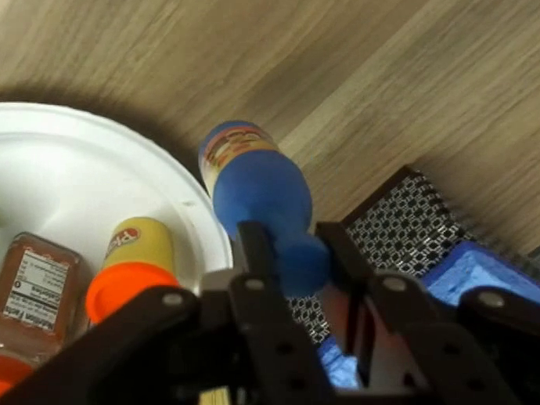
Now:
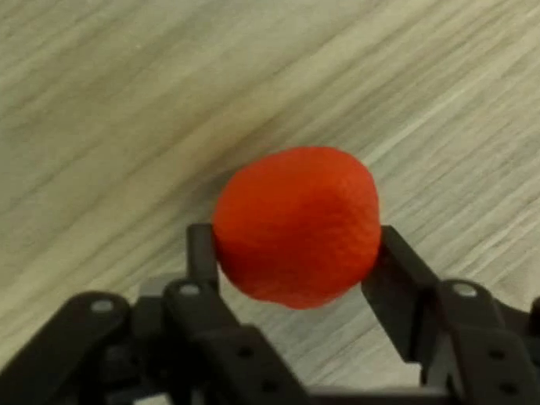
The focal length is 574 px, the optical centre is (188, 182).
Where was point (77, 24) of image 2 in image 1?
out of view
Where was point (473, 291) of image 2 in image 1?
on the gripper
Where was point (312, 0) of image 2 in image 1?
out of view
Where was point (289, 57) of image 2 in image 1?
out of view
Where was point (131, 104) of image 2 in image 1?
out of view
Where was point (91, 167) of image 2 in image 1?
out of view
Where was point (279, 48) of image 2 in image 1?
out of view
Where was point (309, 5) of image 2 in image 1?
out of view
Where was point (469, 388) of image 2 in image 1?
on the gripper
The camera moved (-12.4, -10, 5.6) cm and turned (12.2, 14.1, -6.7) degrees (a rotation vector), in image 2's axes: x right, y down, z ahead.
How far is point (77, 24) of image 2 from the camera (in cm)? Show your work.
In image 1: out of view, so can't triangulate
Depth by eye ≈ 16.3 cm
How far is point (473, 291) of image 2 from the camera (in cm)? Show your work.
In image 1: it moves with the camera, so can't triangulate
Depth by eye ≈ 12.6 cm
